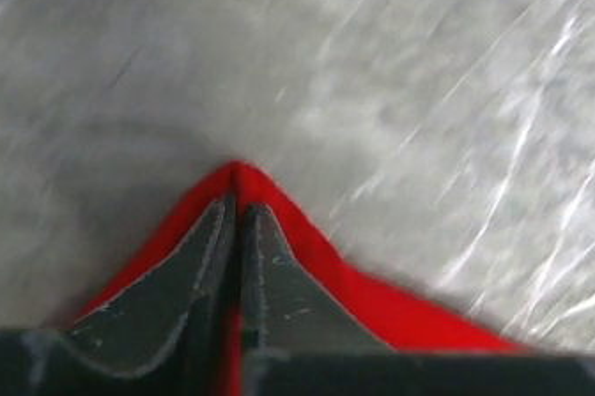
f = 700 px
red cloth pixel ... (432, 326)
